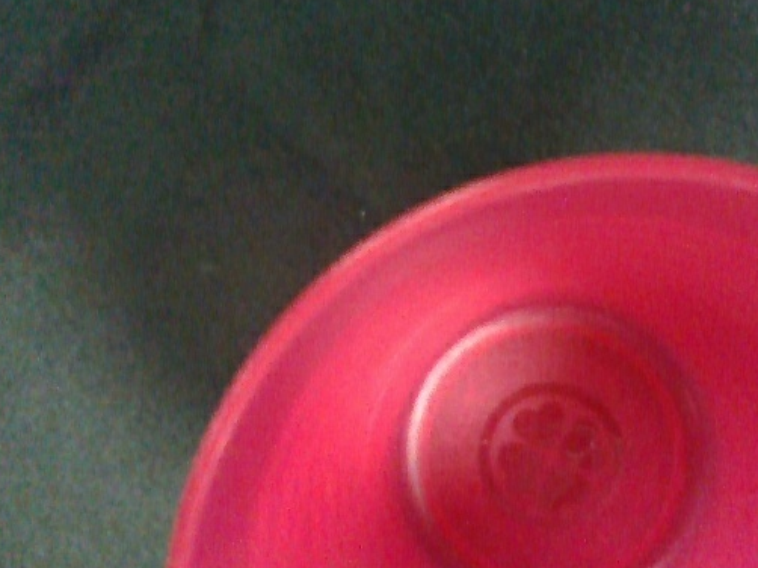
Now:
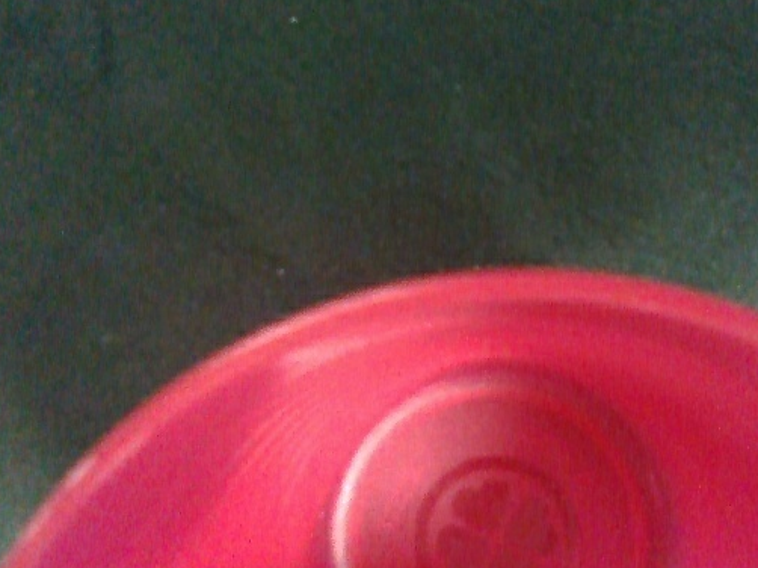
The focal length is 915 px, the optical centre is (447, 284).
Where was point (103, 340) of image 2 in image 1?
[203, 270]
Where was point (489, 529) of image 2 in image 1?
[544, 444]
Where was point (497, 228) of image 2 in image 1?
hidden
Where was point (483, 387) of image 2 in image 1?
[537, 320]
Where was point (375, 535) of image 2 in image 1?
[444, 452]
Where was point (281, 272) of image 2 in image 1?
[362, 214]
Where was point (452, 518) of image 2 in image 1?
[511, 437]
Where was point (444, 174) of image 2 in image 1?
[511, 129]
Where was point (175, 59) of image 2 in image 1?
[272, 20]
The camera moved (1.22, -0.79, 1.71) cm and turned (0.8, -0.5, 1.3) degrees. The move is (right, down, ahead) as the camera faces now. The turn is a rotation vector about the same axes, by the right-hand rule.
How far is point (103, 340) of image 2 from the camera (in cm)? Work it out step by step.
Match in image 1: (203, 270)
Lens distortion: small
Corrected for the turn = (203, 270) rotated by (-0.8, 0.5, -1.3) degrees = (211, 288)
Shift in x = 211 - 103 = 108 px
Pixels from centre = 211 - 447 = -236 px
Depth = (focal length · move right - pixels from centre · move ahead) / shift = (915 · 1.22 - (-236) · 1.71) / 108 = (1116.3 - (-403.56)) / 108 = 1519.86 / 108 = 14.1 cm
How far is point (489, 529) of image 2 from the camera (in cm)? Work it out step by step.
Match in image 1: (544, 444)
Lens distortion: small
Corrected for the turn = (544, 444) rotated by (-0.8, 0.5, -1.3) degrees = (556, 455)
Shift in y = 455 - 529 = -74 px
Pixels from centre = 455 - 284 = 171 px
Depth = (focal length · move down - pixels from centre · move ahead) / shift = (915 · (-0.79) - 171 · 1.71) / (-74) = (-722.85 - 292.41) / (-74) = -1015.26 / (-74) = 13.7 cm
